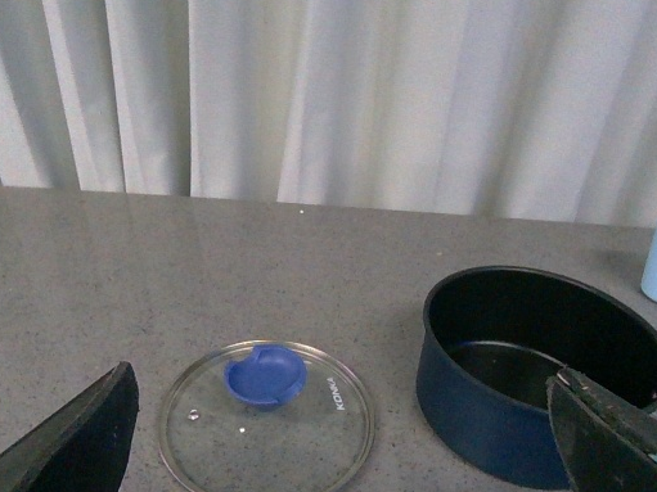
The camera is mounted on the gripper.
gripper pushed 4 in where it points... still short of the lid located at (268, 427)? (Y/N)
Y.

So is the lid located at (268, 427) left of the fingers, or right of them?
Left.

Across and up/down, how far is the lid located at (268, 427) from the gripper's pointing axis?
1.0 in to the left, 9.1 in down.

